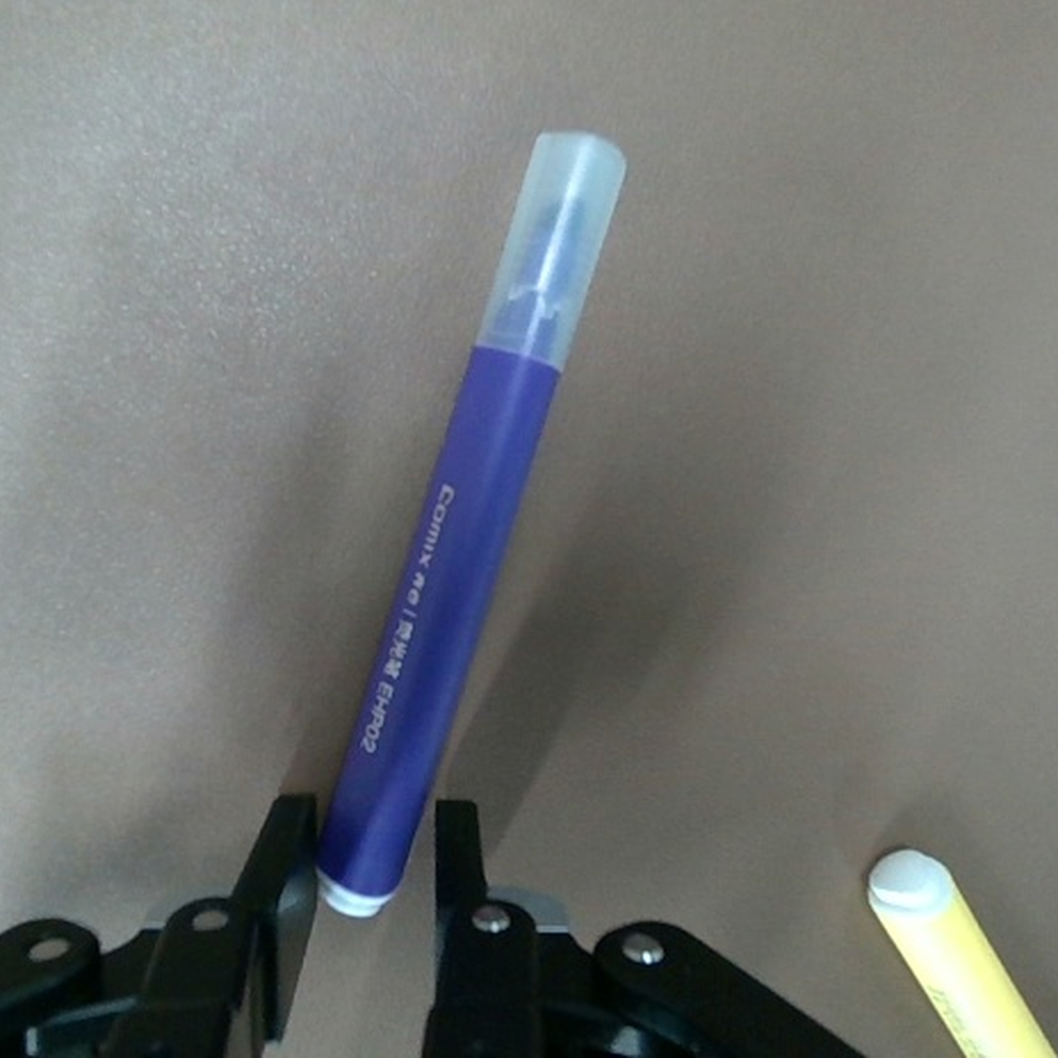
Input: Please estimate how far the yellow pen located at <915, 899> lies from the purple pen located at <575, 169>. (in metres) Just the number.
Output: 0.15
Input: Guess the length of the purple pen located at <575, 169>. (in metres) Just the number.
Output: 0.13
Input: Between the yellow pen located at <915, 899> and the purple pen located at <575, 169>, what's closest to the camera?
Output: purple pen
